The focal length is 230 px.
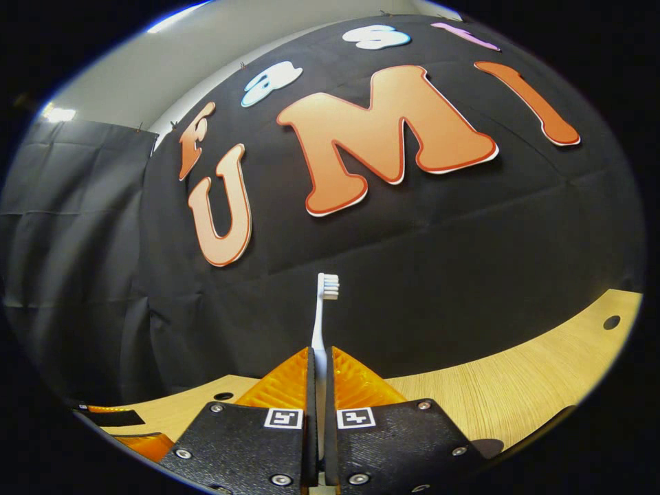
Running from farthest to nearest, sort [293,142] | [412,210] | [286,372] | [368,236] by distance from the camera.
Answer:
[293,142], [368,236], [412,210], [286,372]

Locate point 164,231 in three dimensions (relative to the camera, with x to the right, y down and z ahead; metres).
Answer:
(-0.578, -0.070, 0.615)

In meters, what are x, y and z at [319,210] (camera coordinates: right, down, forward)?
(-0.018, -0.076, 0.388)

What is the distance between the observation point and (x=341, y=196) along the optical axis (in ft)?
1.206

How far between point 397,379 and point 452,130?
516 millimetres

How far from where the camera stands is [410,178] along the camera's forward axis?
12.46 inches

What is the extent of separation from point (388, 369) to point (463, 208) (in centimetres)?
35.0

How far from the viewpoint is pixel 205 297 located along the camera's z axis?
0.556 meters

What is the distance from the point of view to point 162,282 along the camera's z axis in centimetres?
58.2

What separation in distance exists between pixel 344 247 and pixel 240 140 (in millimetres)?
413

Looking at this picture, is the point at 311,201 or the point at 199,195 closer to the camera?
the point at 311,201

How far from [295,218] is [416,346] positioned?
0.350 meters

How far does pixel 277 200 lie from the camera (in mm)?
427

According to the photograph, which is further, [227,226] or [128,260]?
[128,260]

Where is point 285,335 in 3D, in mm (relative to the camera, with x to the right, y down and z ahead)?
(-96, 220, 446)

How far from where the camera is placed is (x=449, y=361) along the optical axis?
30.6cm

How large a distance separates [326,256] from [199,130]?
70.6 centimetres

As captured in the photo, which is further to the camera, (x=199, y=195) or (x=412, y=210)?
(x=199, y=195)

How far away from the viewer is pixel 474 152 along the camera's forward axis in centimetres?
26.0

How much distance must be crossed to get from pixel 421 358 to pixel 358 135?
46.4cm

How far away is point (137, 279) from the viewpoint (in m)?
0.585

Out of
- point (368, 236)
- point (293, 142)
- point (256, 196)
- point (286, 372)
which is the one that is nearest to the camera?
point (286, 372)

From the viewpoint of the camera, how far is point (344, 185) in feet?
1.190
